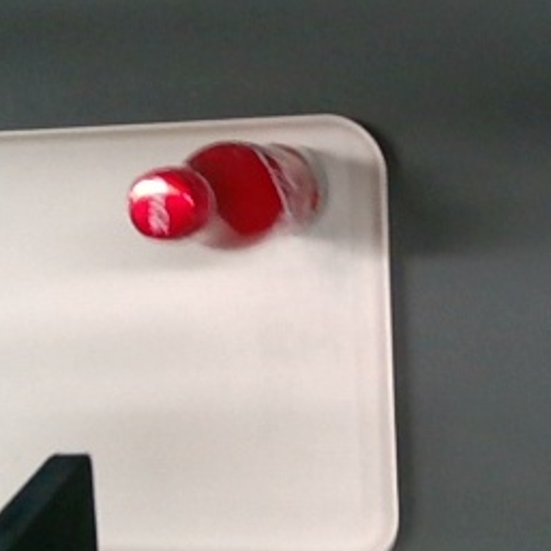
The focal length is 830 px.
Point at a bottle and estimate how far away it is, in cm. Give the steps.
Location: (239, 189)
Edges: (225, 142), (225, 245)
Span in the image = 245 - 142 = 103 px
Actual span ≈ 4.7 cm
Distance = focal length * actual span / span in the image = 830 * 4.7 / 103 = 37.9 cm
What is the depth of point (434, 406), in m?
0.476
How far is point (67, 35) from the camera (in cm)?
49.7
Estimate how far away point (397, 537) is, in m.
0.480
